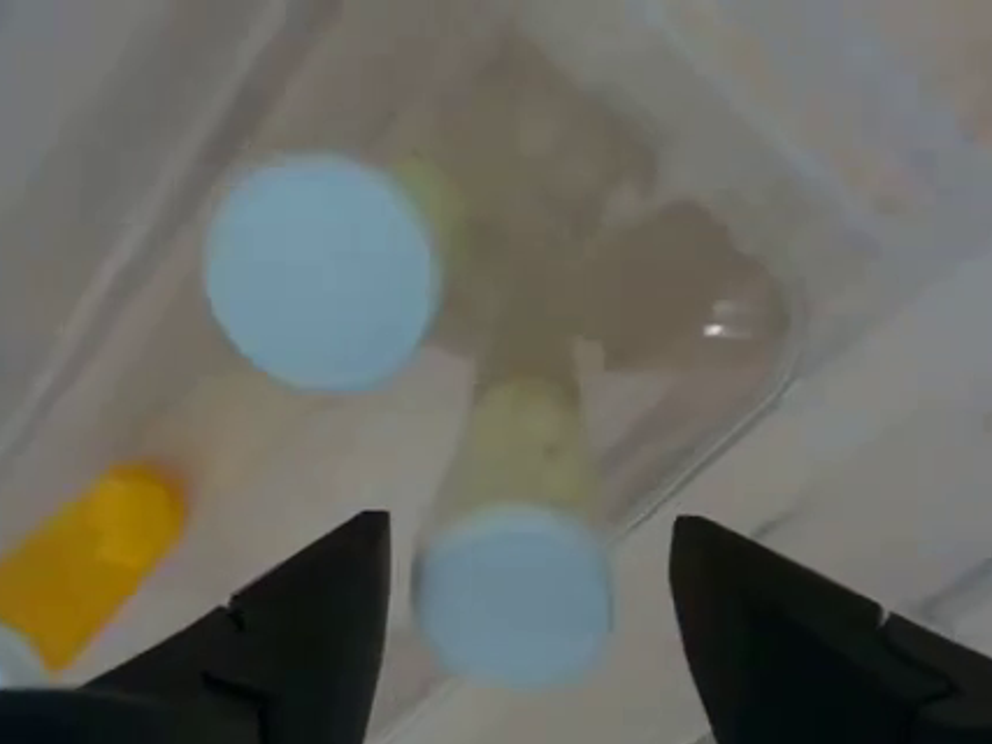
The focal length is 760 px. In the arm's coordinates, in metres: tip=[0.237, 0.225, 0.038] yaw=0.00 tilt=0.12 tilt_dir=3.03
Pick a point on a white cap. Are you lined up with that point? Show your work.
White cap: pixel (324, 263)
Spot straight below the gripper: (547, 555)
Gap right in the image ≈ -0.026 m
Gap up in the image ≈ 0.044 m
Image right, in the arm's axes = (cos(yaw), sin(yaw)) = (cos(0.00), sin(0.00)) = (1.000, 0.000)
Image up, in the arm's axes = (-sin(yaw), cos(yaw)) = (0.000, 1.000)
Move = gap right · image right + gap up · image up = -0.026 · (1.000, 0.000) + 0.044 · (0.000, 1.000) = (-0.026, 0.044) m
Target = tip + move = (0.237, 0.225) + (-0.026, 0.044) = (0.211, 0.269) m
Distance to move = √((-0.026)² + 0.044²) = 0.051 m
Lined up (within 0.02 m)? 0.051 ≥ 0.02, so no
